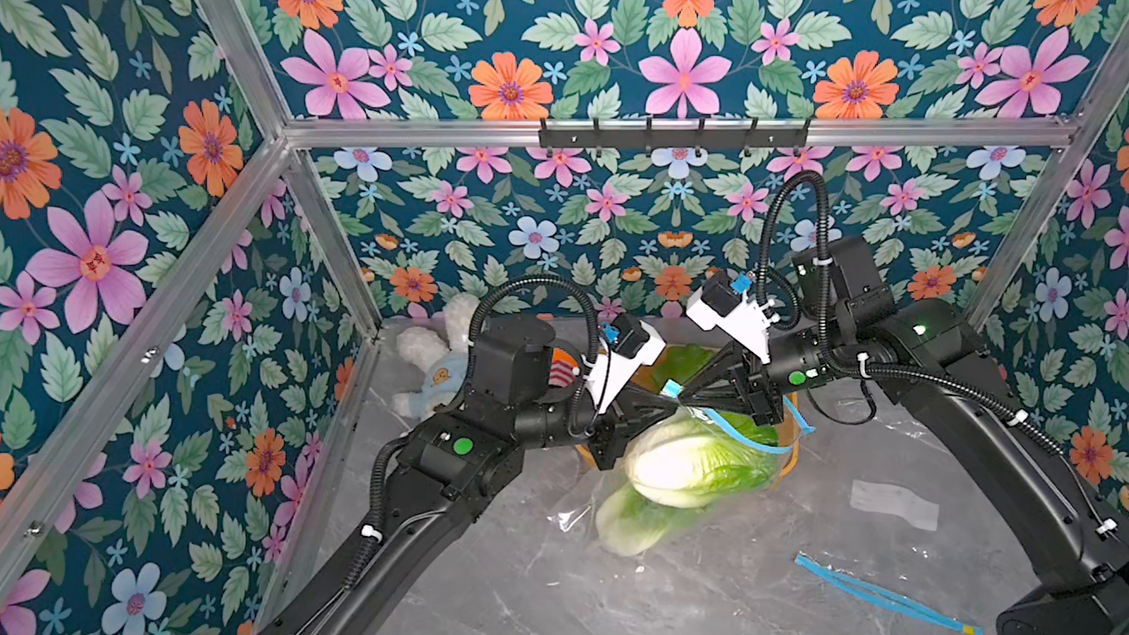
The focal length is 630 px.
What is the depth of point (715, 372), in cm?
62.0
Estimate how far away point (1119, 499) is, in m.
0.909
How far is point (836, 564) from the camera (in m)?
0.893
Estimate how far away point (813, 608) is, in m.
0.882
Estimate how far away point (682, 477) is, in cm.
72.6
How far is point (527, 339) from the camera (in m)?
0.534
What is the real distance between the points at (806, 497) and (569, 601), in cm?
39.5
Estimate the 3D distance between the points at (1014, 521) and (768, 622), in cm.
46.7
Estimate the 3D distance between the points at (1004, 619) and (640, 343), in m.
0.373
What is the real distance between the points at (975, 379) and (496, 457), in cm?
38.5
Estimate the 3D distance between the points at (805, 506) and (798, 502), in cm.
1.2
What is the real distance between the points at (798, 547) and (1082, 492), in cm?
51.9
